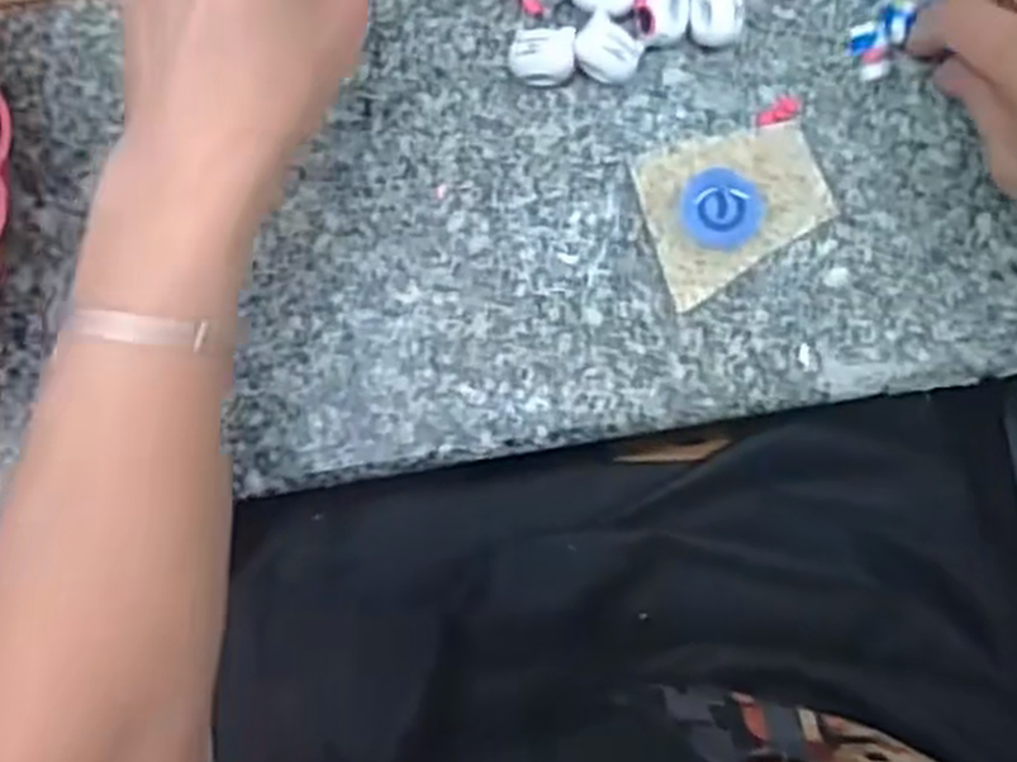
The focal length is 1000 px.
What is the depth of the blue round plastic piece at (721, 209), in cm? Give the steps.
Opposite edges: (677, 209), (765, 209)
Physical size ≈ 3.3 cm
Apparent size = 765 - 677 = 88 px
Distance from the camera = focal length · physical size / apparent size = 1000 · 3.3 / 88 = 37.5 cm
